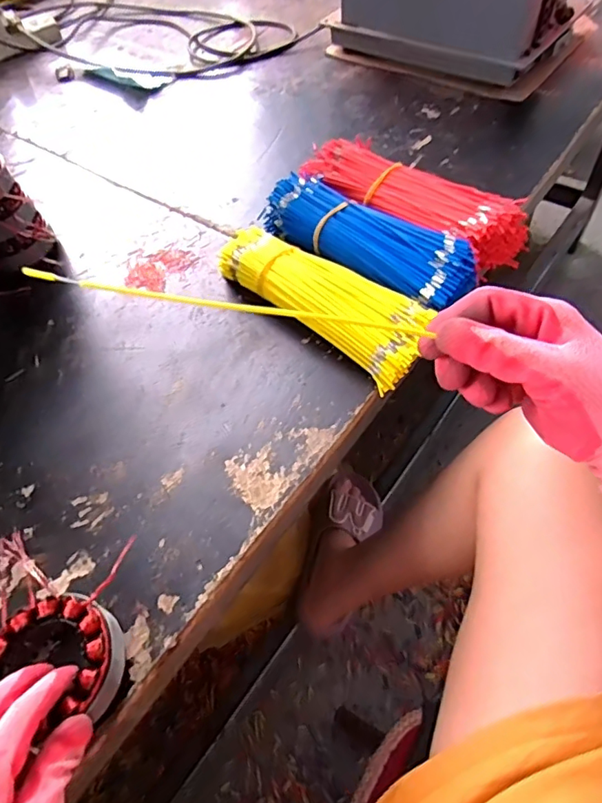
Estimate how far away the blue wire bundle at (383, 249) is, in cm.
55.5
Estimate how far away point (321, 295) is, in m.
0.501
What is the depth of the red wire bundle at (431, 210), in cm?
60.1
